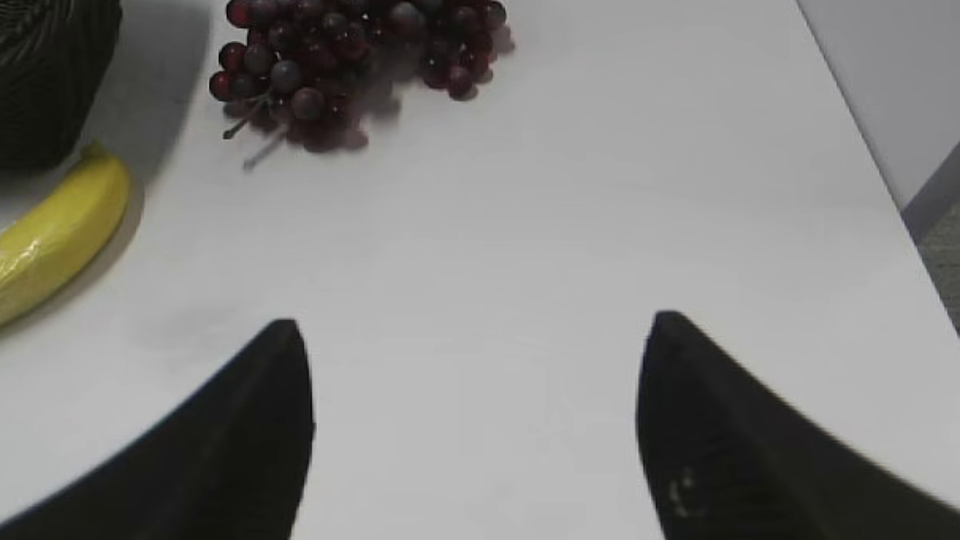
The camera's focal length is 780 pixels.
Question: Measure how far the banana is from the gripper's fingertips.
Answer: 30.9 cm.

